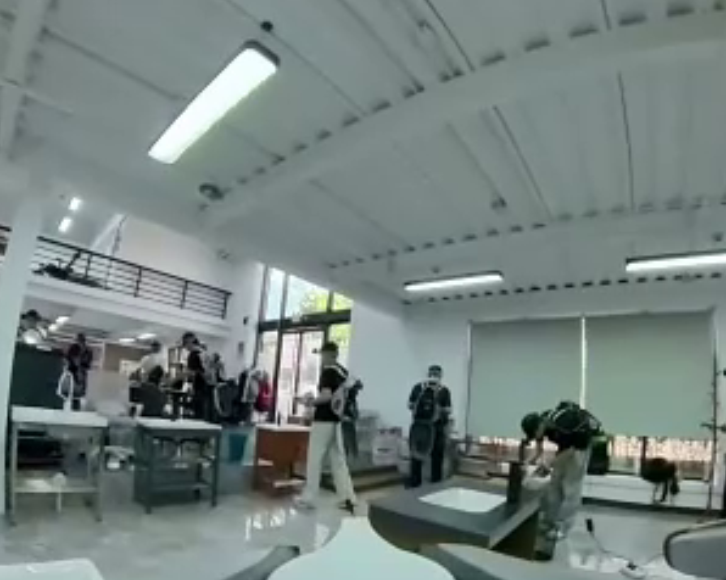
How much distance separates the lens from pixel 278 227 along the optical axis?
13.144ft

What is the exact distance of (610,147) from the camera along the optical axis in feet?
7.390

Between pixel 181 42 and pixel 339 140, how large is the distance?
1.127 meters

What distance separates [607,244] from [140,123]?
4.420 m

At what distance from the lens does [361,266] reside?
4692 millimetres

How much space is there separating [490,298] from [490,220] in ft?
7.217

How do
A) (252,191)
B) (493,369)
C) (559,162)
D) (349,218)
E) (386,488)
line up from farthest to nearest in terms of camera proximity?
(493,369), (386,488), (349,218), (252,191), (559,162)

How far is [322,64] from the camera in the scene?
198.0 cm

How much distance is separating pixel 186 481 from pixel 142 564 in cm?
138.4

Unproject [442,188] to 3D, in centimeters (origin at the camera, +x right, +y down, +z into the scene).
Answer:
(65.8, -85.8, 307.5)

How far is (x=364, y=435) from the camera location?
5524 mm

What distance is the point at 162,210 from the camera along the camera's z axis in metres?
3.279

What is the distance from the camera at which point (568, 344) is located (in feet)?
15.534

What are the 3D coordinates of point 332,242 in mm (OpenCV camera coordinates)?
(-349, -554, 4272)

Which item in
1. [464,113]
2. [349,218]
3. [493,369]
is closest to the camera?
[464,113]

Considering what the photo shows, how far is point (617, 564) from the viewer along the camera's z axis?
1971 millimetres

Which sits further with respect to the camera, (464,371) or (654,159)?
(464,371)

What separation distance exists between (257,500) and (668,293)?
5612 millimetres

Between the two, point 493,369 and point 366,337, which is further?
point 366,337

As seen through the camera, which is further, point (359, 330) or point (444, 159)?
point (359, 330)

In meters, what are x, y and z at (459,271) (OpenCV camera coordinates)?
(1.260, -0.259, 4.789)

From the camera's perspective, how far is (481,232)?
3.705 meters

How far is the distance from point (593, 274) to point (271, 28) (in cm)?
437.9
